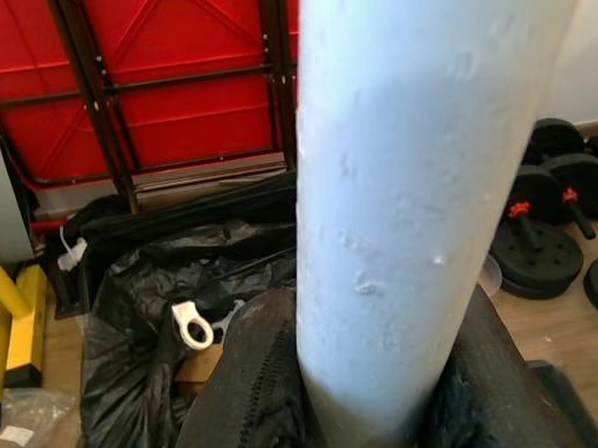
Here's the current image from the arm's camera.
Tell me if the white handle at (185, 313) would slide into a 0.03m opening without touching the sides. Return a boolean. False
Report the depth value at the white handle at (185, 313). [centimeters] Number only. 82.3
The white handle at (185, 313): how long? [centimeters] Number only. 8.7
